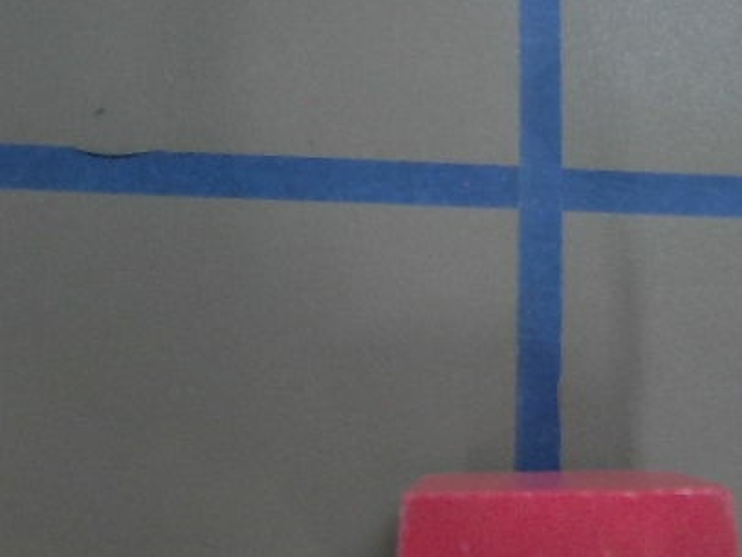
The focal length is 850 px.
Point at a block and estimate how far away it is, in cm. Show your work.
Location: (545, 546)
Edge pixels: (400, 546), (737, 546)
Span in the image = 737 - 400 = 337 px
True span: about 5.2 cm
Depth = focal length * true span / span in the image = 850 * 5.2 / 337 = 13.1 cm
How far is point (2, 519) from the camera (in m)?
0.171
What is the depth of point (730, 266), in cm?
19.6
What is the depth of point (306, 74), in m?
0.196
